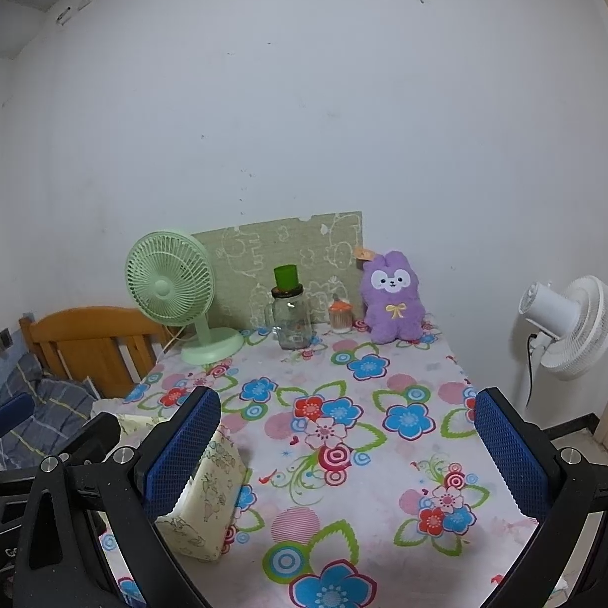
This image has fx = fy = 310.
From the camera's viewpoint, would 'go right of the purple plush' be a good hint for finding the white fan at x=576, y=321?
Yes.
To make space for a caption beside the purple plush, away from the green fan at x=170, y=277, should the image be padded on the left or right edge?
Right.
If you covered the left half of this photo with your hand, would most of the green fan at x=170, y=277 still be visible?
No.
